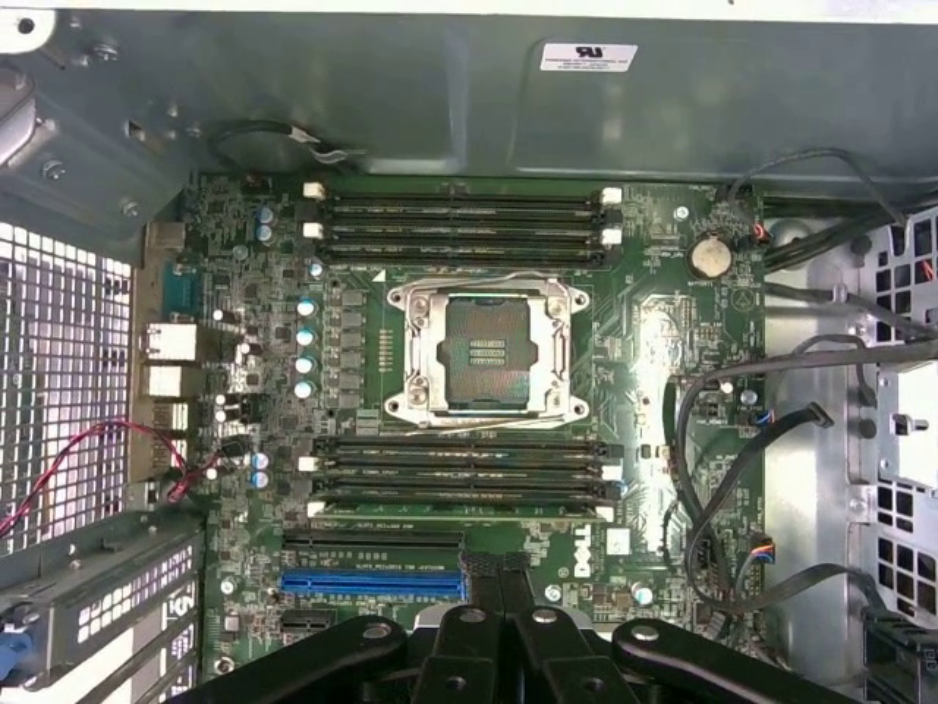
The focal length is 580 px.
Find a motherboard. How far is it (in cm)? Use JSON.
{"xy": [412, 373], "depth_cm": 29.6}
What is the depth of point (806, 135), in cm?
24.8
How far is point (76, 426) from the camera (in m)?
0.23
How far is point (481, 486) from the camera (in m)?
0.29
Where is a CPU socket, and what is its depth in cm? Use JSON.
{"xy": [487, 341], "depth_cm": 29.8}
